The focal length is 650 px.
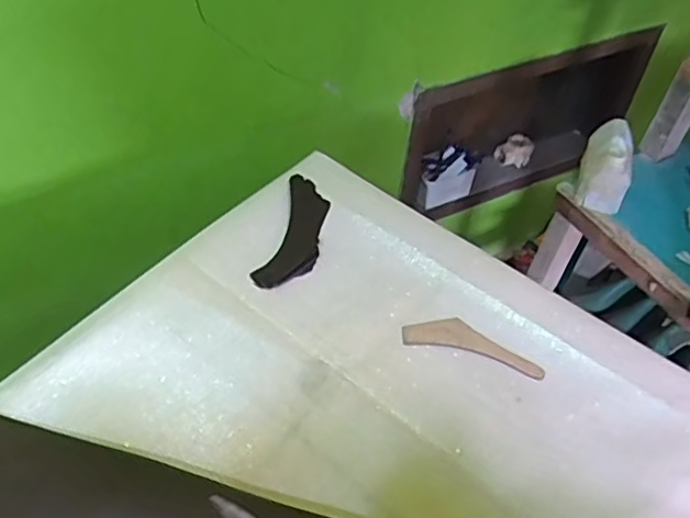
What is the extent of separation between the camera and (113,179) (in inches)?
45.29

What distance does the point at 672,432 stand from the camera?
645 mm

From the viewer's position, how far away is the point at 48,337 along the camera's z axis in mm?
1187

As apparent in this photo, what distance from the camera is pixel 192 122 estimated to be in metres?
1.122

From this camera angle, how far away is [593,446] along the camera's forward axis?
2.092 ft

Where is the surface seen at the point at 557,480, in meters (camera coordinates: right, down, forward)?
(0.201, 0.210, 0.614)

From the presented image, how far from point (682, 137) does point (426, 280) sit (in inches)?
26.13

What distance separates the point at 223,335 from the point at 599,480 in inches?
15.89

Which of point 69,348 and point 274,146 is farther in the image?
point 274,146

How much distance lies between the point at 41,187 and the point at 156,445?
0.624 metres

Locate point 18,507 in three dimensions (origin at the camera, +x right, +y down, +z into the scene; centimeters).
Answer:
(-27.1, 20.7, 53.8)

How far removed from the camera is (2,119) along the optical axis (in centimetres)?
98.6

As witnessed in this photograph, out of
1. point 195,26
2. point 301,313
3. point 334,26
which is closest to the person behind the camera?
point 301,313

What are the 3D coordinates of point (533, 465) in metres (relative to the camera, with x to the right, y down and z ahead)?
(0.181, 0.199, 0.622)

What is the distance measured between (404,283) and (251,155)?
0.596 m

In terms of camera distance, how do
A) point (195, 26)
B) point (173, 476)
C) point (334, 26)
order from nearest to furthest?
point (173, 476) → point (195, 26) → point (334, 26)

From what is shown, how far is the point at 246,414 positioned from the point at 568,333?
356mm

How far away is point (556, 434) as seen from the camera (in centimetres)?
64.3

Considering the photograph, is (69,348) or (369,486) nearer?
(369,486)

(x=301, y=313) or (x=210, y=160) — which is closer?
(x=301, y=313)

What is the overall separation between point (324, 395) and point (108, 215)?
69.4 cm

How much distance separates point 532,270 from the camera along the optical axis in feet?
4.204

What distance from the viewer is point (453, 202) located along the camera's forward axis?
154.2cm
